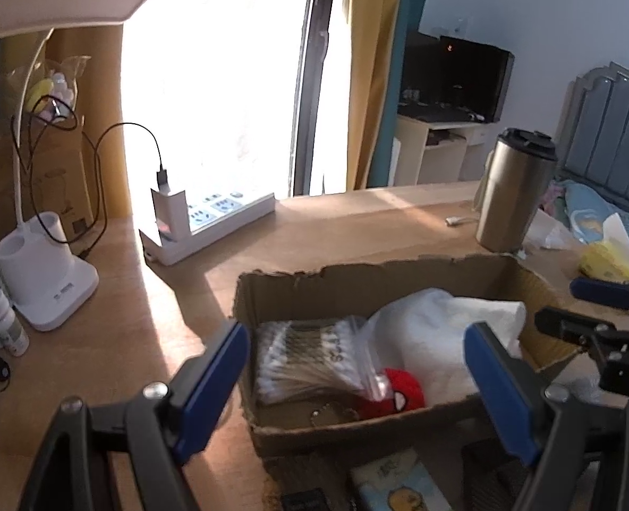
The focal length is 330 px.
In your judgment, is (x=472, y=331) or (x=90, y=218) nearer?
(x=472, y=331)

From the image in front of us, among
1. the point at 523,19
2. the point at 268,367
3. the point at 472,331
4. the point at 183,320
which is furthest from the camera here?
the point at 523,19

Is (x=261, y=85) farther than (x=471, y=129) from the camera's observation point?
No

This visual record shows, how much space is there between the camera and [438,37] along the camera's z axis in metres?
1.528

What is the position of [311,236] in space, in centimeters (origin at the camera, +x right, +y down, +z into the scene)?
(-0.4, -2.5, 41.5)

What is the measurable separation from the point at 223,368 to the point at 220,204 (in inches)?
13.56

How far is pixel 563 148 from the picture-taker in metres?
1.514

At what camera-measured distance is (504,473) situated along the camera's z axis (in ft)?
0.511

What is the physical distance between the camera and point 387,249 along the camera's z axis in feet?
1.307

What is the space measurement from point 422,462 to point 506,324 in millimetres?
110

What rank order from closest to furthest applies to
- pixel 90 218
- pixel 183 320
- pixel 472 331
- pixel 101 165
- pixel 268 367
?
pixel 472 331 → pixel 268 367 → pixel 183 320 → pixel 90 218 → pixel 101 165

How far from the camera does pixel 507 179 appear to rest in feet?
1.122

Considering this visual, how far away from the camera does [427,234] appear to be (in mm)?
432

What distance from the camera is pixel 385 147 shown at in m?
1.145

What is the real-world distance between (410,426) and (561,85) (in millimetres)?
2172

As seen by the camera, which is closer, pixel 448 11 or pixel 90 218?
pixel 90 218

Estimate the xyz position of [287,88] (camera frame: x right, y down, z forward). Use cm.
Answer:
(-12.2, -65.2, 116.6)

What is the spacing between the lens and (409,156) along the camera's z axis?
4.083 ft

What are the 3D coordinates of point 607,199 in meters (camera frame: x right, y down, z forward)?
(1.804, -0.334, 1.391)

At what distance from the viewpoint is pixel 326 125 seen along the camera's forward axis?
1.236 metres

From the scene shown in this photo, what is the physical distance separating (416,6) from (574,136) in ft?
4.098

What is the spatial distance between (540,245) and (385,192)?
10.77 inches

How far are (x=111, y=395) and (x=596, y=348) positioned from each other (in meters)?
0.325
